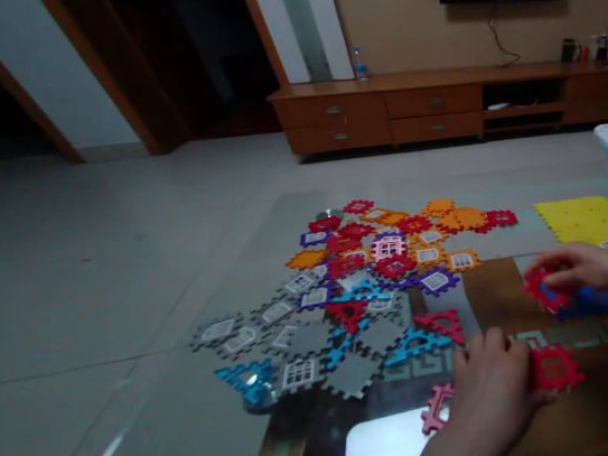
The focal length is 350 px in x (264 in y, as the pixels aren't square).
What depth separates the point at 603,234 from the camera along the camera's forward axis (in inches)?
18.40

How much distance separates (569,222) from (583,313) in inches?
8.64

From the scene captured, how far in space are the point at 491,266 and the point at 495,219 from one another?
0.851 ft

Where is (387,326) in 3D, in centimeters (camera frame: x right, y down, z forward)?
(10.2, 16.3, 48.8)

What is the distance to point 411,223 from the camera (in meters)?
0.653

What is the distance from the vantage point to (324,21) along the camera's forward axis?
1737 mm

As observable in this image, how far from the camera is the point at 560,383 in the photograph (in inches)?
13.60

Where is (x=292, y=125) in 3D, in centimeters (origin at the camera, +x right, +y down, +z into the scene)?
(-8.0, -65.5, 186.2)

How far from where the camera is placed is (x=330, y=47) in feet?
6.025

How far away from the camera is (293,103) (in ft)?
5.836

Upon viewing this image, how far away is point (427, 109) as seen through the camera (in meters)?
1.710

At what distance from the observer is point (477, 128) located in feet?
5.799

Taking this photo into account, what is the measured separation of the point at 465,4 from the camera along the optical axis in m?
1.553

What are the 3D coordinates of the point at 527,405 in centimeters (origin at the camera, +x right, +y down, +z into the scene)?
(18.5, 20.8, 31.0)
